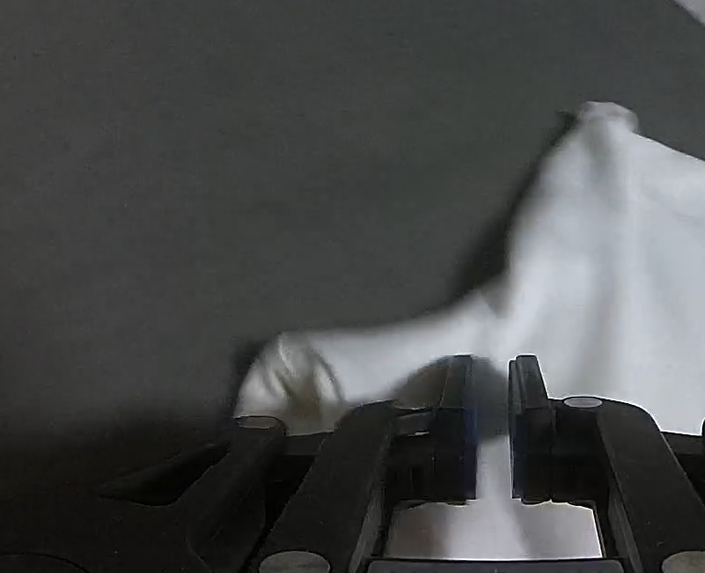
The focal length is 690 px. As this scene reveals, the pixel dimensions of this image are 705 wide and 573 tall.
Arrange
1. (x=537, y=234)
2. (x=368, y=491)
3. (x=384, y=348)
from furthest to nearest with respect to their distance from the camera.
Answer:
1. (x=537, y=234)
2. (x=384, y=348)
3. (x=368, y=491)

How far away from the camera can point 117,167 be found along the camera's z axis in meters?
0.17

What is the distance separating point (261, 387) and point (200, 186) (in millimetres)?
59

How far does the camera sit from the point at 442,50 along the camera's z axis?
10.54 inches

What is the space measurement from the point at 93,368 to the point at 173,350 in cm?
1.8

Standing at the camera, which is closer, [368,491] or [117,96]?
[368,491]

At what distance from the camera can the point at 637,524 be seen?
6.7 centimetres

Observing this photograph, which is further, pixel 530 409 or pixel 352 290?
pixel 352 290

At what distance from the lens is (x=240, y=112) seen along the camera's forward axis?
195 mm

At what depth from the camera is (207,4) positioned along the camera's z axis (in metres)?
0.23

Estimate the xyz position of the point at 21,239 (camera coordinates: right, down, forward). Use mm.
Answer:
(-74, -8, 141)

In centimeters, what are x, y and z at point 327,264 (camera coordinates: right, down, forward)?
(-0.6, -0.5, 17.0)

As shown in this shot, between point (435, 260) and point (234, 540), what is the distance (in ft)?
0.39

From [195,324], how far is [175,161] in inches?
1.98

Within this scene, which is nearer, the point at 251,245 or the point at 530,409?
the point at 530,409

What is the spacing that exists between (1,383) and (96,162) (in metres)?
0.07

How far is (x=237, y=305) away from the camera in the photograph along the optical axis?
0.15 metres

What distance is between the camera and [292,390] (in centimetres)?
13.8

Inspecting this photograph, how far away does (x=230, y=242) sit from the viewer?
6.43 inches

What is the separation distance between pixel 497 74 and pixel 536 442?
0.20 metres

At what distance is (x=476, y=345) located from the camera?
0.16 m

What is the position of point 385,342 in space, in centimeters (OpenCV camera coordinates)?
(0.7, 1.2, 14.6)

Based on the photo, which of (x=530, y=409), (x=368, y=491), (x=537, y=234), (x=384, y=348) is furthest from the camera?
(x=537, y=234)
